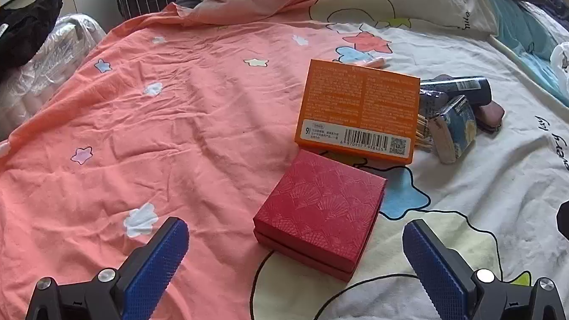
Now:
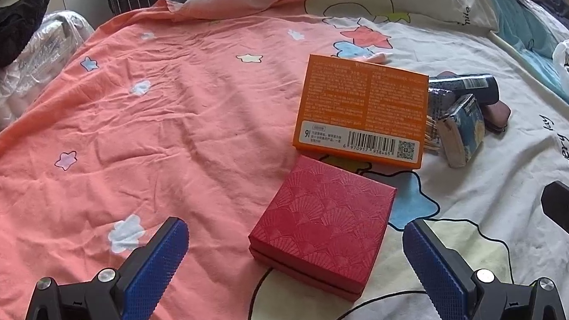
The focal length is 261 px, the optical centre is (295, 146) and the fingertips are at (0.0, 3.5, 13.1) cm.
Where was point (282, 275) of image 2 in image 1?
[282, 256]
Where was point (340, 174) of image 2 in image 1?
[336, 166]
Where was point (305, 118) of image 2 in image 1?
[306, 116]
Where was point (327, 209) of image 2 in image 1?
[323, 196]
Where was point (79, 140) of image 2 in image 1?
[95, 136]
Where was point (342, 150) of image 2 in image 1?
[339, 146]
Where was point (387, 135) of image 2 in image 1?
[380, 132]
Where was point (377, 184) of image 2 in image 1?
[369, 175]
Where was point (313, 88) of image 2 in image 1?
[313, 90]
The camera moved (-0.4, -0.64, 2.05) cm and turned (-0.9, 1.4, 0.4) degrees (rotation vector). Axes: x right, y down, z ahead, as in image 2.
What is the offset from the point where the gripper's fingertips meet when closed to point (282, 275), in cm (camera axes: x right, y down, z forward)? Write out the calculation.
Same point in image 1: (282, 256)
Lens distortion: too large to triangulate
Estimated depth ≈ 14.4 cm
Right of the camera ≈ -0.8 cm
Down from the camera ≈ 7.8 cm
Offset = (right, down, depth) - fingertips = (-0.8, 7.8, 14.4) - (0.0, 3.5, 13.1) = (-0.8, 4.3, 1.3) cm
Would the fingertips close on that exact spot? no
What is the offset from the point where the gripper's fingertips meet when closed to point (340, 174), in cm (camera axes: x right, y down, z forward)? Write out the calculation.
Same point in image 1: (336, 166)
Lens distortion: small
Without the rotation = (336, 166) rotated by (0.9, -1.4, -0.4) degrees = (330, 162)
Shift in y = 162 - 174 = -12 px
Pixels from centre = 162 - 146 = 16 px
Depth = (focal length · move down - pixels from centre · move ahead) / shift = (261 · (-0.64) - 16 · 2.05) / (-12) = (-167.04 - 32.8) / (-12) = -199.84 / (-12) = 16.7 cm
Right of the camera = (x - centre x) · depth / focal length = (340 - 295) · 16.7 / 261 = 2.9 cm
Down from the camera = (y - centre y) · depth / focal length = (174 - 146) · 16.7 / 261 = 1.8 cm
Offset = (right, down, depth) - fingertips = (2.9, 1.8, 16.7) - (0.0, 3.5, 13.1) = (2.9, -1.7, 3.6) cm
Would the fingertips close on that exact spot? no
